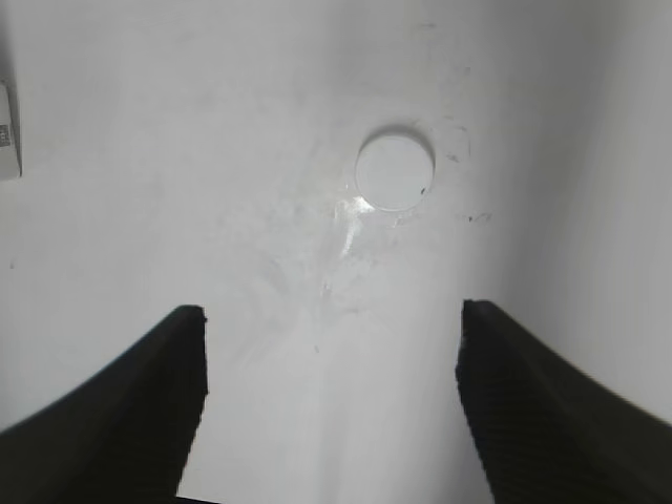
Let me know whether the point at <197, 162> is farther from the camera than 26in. No
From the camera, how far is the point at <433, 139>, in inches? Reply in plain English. From the viewpoint of this photo, the point at <433, 139> is 10in away.
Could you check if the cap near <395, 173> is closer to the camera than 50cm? Yes
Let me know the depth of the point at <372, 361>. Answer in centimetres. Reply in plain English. The distance between the lens and the point at <372, 361> is 29cm.
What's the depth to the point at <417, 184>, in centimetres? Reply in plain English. From where the picture was taken, the point at <417, 184> is about 25cm away.
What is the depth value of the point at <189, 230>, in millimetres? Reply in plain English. From the lens, the point at <189, 230> is about 286mm away.
